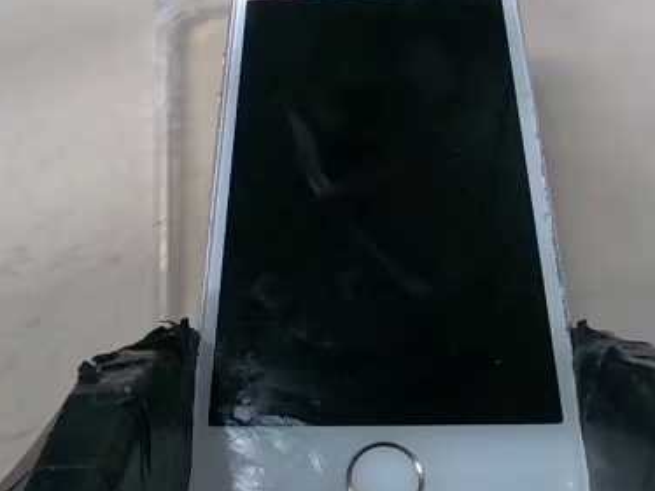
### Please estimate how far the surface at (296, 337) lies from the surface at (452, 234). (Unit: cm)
3.0

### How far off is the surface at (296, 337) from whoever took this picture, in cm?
10.4

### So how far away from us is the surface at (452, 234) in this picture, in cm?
11.1

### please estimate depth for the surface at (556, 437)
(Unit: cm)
9.4

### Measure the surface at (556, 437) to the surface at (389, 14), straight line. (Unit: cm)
8.6

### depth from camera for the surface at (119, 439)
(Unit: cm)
6.7

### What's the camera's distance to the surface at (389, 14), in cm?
13.8

